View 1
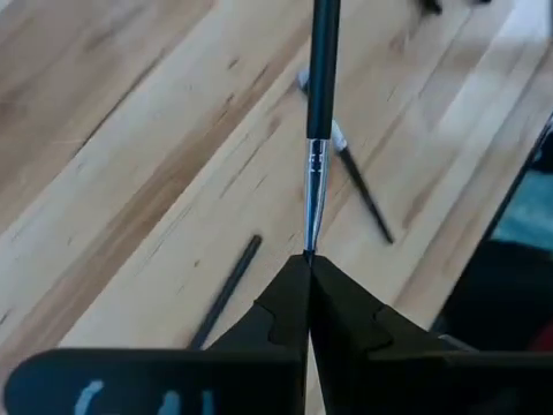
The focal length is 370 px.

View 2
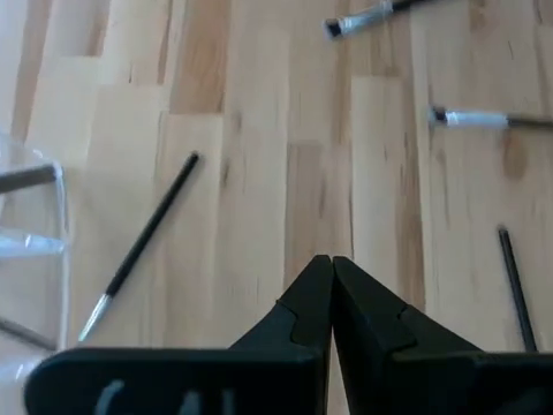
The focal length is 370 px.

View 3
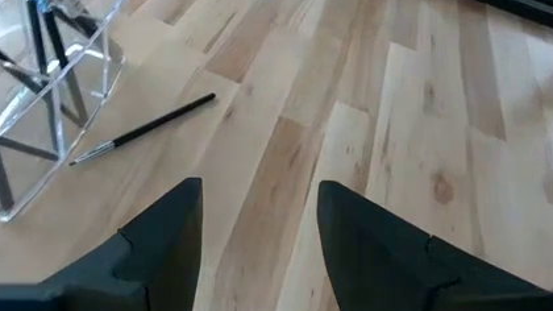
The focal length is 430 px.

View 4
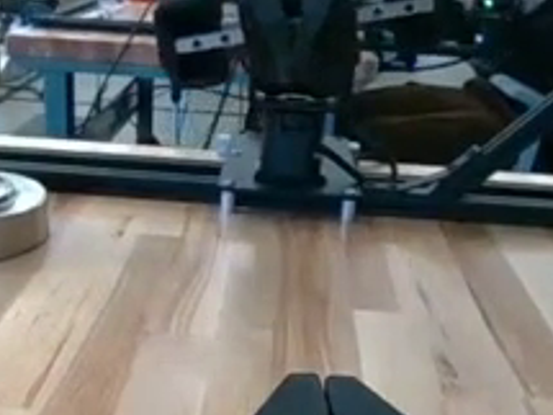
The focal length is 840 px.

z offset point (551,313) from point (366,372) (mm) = 96
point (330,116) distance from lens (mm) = 755
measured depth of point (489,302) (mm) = 592
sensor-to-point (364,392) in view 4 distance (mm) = 100
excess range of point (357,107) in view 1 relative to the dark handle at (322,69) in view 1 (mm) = 139
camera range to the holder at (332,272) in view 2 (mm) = 91
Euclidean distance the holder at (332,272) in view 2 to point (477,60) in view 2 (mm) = 243
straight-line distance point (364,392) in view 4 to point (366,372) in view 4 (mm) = 393
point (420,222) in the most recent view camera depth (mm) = 746
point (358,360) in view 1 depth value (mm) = 62
